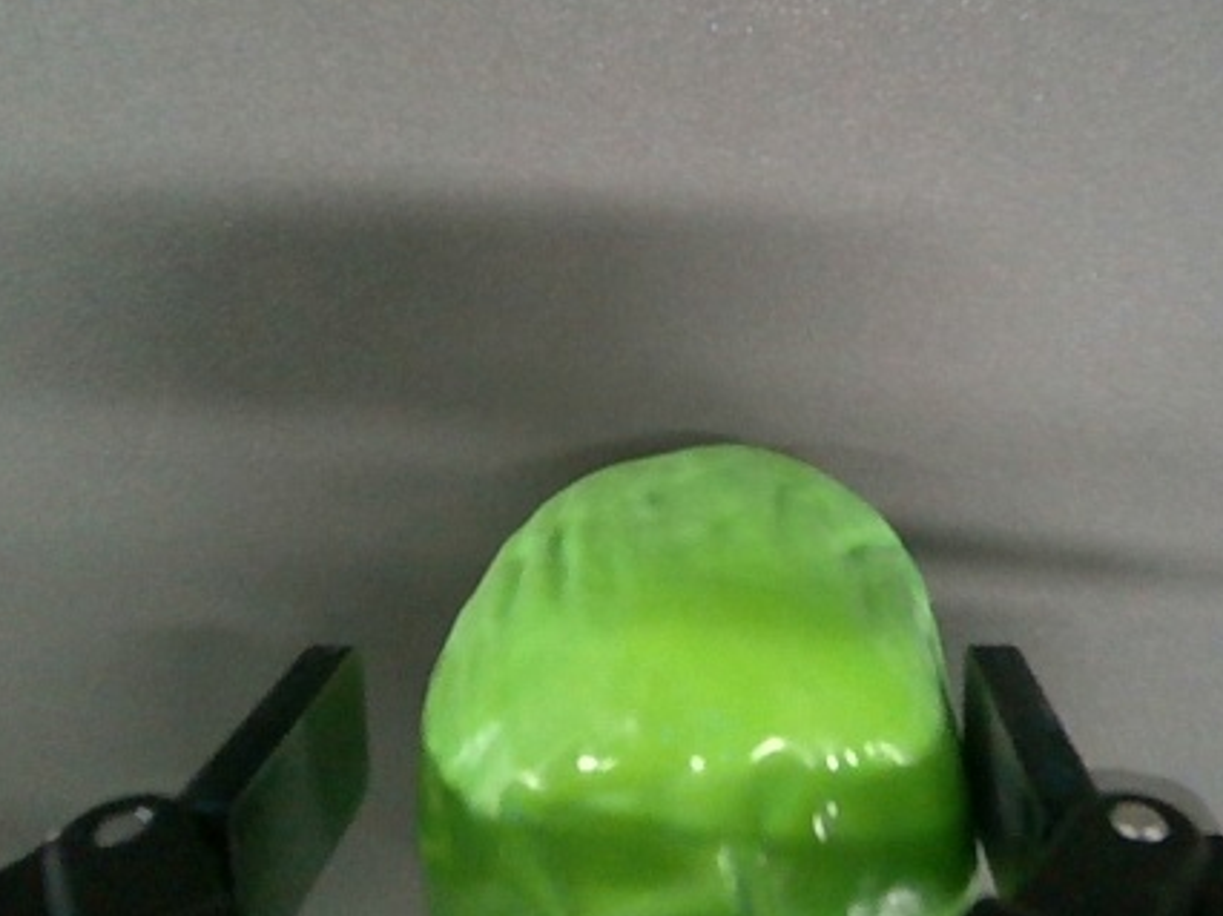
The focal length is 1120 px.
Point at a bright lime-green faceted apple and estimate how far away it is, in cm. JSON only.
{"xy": [690, 776], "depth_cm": 11.3}
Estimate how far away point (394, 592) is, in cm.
17.1
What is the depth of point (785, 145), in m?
0.161
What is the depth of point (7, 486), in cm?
16.6
